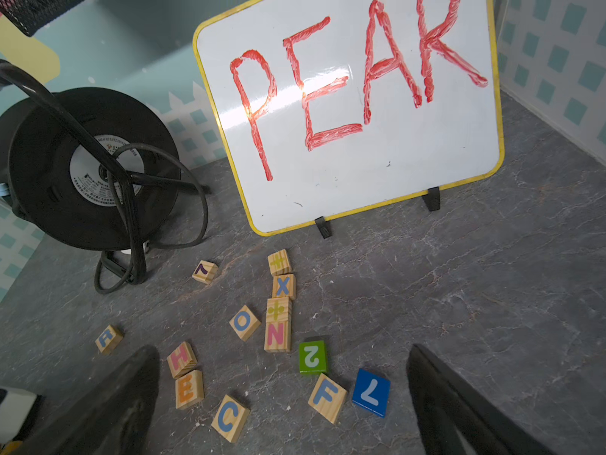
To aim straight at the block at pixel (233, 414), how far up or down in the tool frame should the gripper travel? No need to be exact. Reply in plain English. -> To line the gripper up with the block at pixel (233, 414) in its own frame, it must move 8 in down.
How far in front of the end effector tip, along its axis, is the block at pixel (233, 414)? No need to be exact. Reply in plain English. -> For the fingertips to be even with the block at pixel (233, 414), the arm must advance 4 in.
